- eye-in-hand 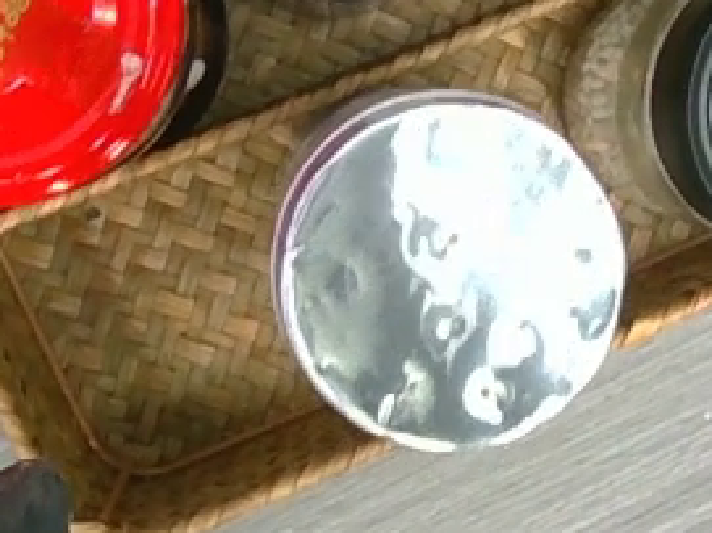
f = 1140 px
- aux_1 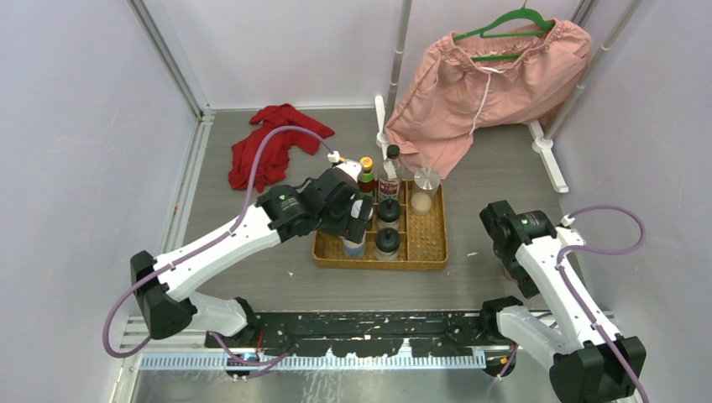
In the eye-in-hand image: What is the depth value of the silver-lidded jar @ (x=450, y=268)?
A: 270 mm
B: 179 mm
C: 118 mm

B

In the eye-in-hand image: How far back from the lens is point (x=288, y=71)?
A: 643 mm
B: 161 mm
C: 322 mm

C

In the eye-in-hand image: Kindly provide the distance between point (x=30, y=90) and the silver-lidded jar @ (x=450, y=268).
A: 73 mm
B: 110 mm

A

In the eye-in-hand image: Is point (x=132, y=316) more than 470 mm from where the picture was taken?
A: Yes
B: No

B

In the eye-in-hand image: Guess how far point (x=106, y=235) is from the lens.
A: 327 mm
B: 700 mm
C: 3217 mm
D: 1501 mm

A

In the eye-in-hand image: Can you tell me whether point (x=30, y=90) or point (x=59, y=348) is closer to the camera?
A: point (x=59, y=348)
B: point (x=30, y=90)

B

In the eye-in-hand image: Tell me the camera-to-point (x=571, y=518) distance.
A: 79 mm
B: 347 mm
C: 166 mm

B

